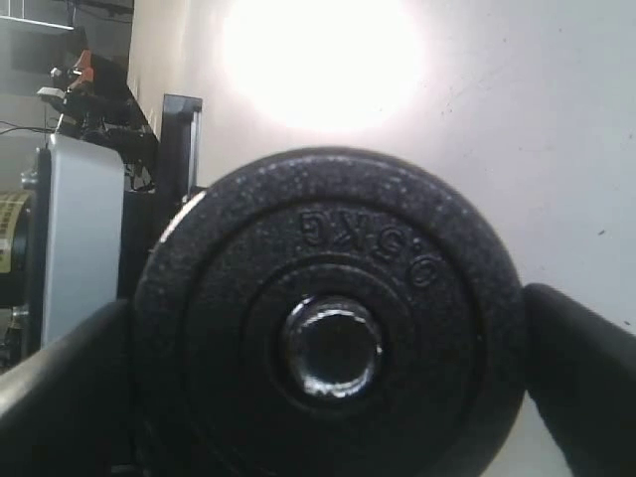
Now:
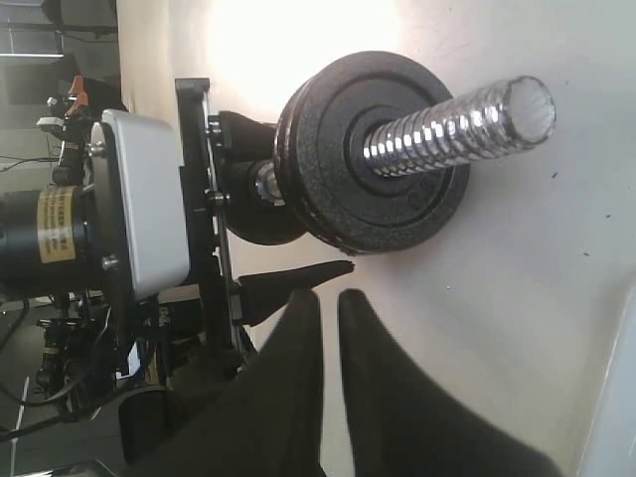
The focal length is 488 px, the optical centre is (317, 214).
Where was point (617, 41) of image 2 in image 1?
out of view
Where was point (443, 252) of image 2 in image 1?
hidden
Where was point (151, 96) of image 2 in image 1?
[158, 84]
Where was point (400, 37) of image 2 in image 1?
[442, 67]
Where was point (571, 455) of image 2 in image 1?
out of view
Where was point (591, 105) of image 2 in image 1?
out of view
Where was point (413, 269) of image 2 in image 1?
hidden
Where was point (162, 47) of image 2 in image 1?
[178, 36]
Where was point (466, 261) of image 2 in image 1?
hidden
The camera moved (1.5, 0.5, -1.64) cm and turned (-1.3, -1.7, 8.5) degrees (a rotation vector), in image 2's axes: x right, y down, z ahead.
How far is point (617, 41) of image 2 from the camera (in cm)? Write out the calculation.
Same point in image 1: out of view, so can't triangulate
Depth: about 16.5 cm
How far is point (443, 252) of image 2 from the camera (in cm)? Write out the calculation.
Same point in image 1: hidden, so can't triangulate
Depth: about 25.0 cm
